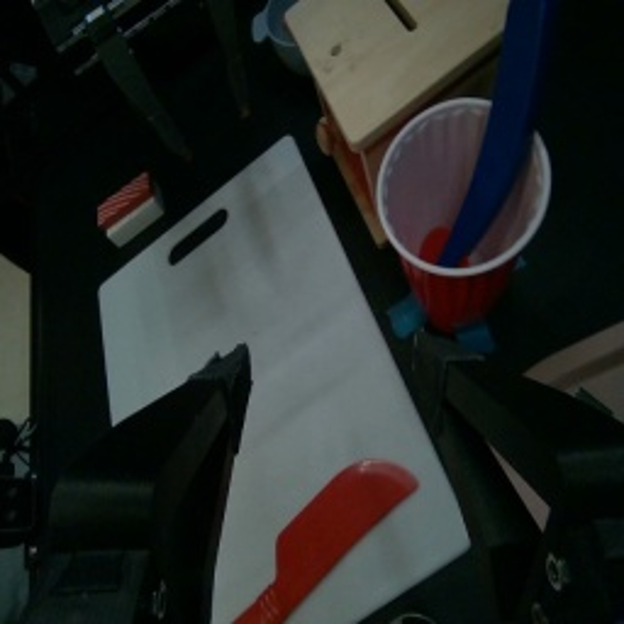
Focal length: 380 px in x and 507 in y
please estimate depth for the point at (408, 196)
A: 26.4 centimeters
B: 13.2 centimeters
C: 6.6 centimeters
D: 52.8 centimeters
A: 26.4 centimeters

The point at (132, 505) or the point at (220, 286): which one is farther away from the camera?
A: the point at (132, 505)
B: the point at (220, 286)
B: the point at (220, 286)

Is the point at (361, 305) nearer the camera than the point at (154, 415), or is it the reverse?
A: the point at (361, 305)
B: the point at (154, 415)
B: the point at (154, 415)

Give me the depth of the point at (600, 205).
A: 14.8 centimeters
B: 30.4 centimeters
B: 30.4 centimeters

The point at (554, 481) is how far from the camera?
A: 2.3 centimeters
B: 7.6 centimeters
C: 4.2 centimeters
B: 7.6 centimeters

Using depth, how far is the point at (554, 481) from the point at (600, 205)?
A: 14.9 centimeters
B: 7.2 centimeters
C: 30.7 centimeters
C: 30.7 centimeters

